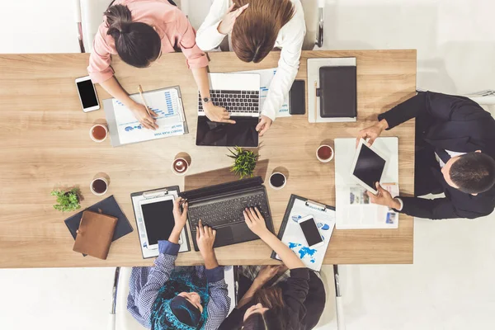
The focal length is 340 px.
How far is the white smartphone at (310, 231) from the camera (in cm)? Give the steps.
Opposite edges: (305, 216), (318, 246)
Actual size parallel to the image plane ≈ 15.3 cm
Size in pixels = sqrt((318 - 305)^2 + (246 - 216)^2) = 33 px
Depth = focal length * actual size / size in pixels = 340 * 15.3 / 33 = 157.6 cm
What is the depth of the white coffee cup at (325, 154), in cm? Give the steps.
Opposite edges: (324, 144), (324, 162)
Actual size parallel to the image plane ≈ 8.8 cm
Size in pixels = 162 - 144 = 18 px
Depth = focal length * actual size / size in pixels = 340 * 8.8 / 18 = 166.2 cm
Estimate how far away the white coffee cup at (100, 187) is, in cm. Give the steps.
Opposite edges: (99, 177), (99, 195)
Actual size parallel to the image plane ≈ 9.0 cm
Size in pixels = 195 - 177 = 18 px
Depth = focal length * actual size / size in pixels = 340 * 9.0 / 18 = 170.0 cm
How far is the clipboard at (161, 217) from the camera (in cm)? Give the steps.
Opposite edges: (144, 191), (157, 256)
Actual size parallel to the image plane ≈ 32.6 cm
Size in pixels = sqrt((157 - 144)^2 + (256 - 191)^2) = 66 px
Depth = focal length * actual size / size in pixels = 340 * 32.6 / 66 = 167.9 cm
